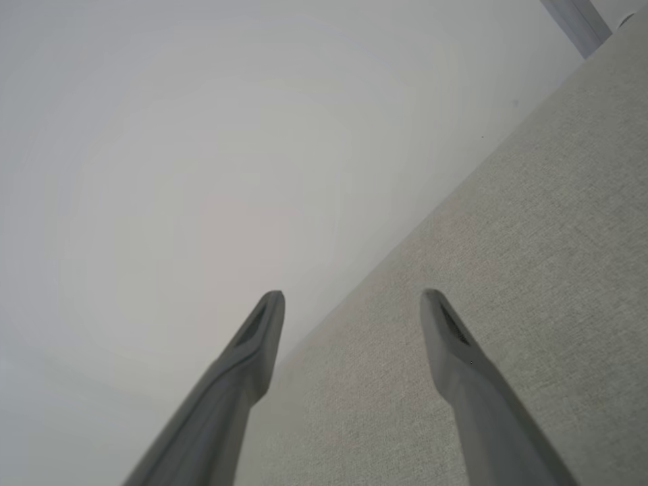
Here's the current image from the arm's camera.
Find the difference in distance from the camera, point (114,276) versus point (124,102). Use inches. 6.9 inches.
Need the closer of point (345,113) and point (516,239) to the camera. Point (516,239).
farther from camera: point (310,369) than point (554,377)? Yep.
